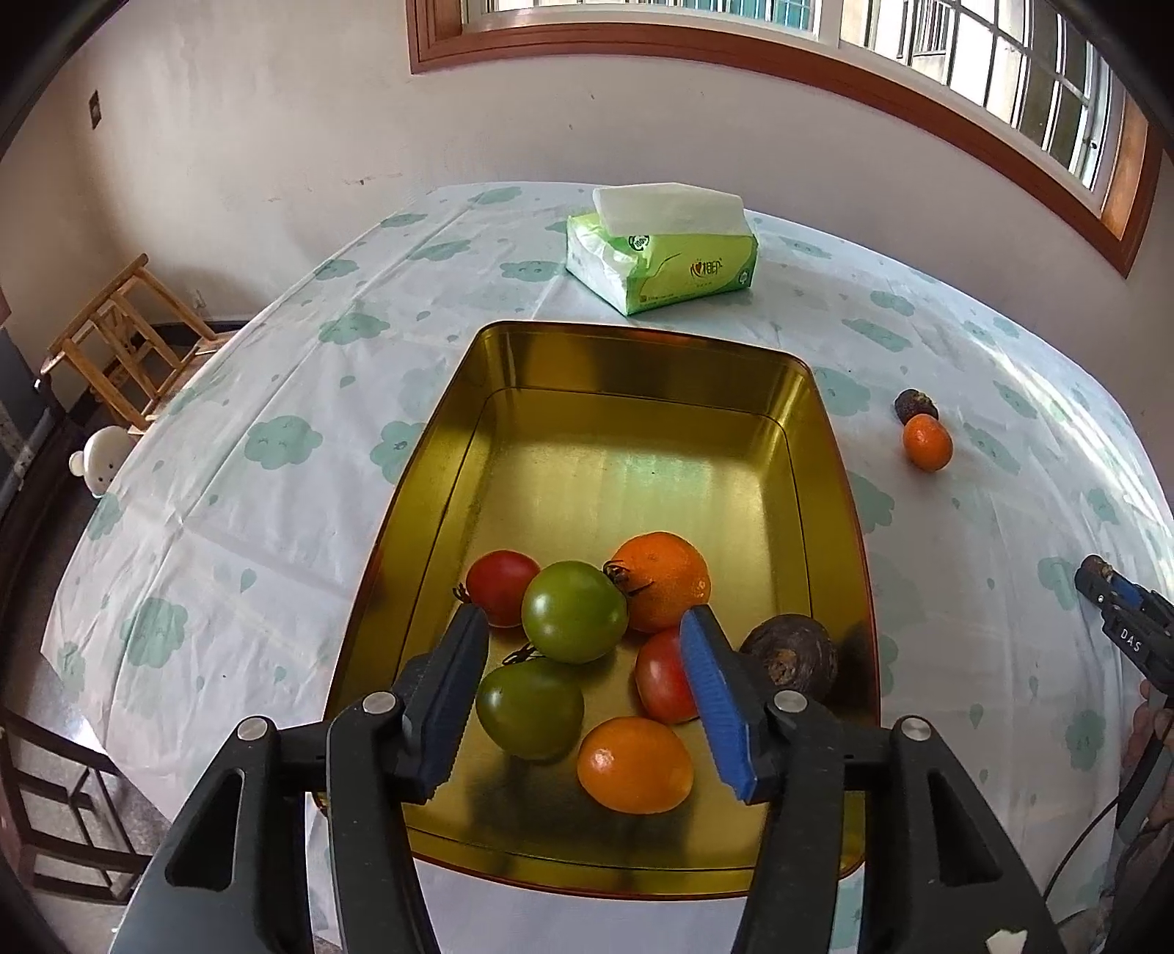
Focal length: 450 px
A pointer held at the dark brown fruit at (791, 654) should indicate the green tomato at (574, 611). Which way in the image does it aim horizontally, right or left?
A) right
B) left
B
Suppose a leash fixed at the camera lets a toy go as far as the dark brown fruit at (791, 654) at most. Could the toy get to the green tissue pack?
A) no
B) yes
A
In a photo editor, should I drag the green tomato at (574, 611) right or left to bring it horizontally closer to the dark brown fruit at (791, 654)?
A) left
B) right
B
Suppose a person claims the green tissue pack is closer to the lens than the green tomato at (574, 611). Is that person wrong or right?
A) wrong
B) right
A
